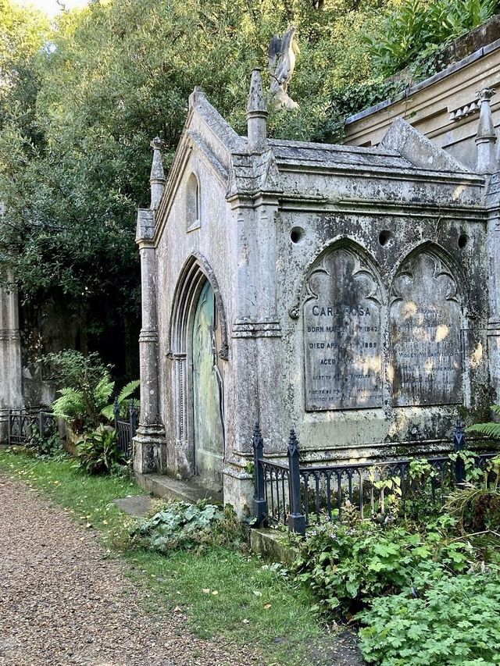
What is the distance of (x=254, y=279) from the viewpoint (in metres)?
7.34

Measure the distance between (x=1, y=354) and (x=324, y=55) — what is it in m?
12.4

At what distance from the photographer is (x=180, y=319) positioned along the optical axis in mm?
10039

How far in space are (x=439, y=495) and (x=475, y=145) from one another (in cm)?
616

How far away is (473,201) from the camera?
27.6ft

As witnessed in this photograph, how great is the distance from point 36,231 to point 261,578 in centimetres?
1092

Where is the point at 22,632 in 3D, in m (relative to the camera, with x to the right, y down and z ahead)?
(-1.92, 2.52, 5.61)

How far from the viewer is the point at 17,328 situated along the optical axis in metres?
16.9

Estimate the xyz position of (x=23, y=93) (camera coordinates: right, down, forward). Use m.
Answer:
(-6.94, -7.33, 20.38)

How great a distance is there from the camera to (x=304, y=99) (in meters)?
15.4

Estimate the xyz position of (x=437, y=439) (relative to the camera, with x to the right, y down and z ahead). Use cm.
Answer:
(228, 129, 812)

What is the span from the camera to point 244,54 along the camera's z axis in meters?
15.1

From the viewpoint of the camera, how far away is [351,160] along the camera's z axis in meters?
8.05

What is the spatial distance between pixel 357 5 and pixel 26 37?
1195 centimetres

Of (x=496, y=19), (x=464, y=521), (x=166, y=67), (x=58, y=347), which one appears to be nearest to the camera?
(x=464, y=521)

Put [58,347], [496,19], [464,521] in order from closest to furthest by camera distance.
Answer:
1. [464,521]
2. [496,19]
3. [58,347]

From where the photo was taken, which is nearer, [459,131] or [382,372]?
[382,372]

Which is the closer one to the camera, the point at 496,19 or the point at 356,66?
the point at 496,19

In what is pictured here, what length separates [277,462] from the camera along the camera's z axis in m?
7.09

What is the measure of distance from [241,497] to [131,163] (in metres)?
9.05

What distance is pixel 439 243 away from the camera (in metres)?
8.21

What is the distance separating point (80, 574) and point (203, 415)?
3206mm
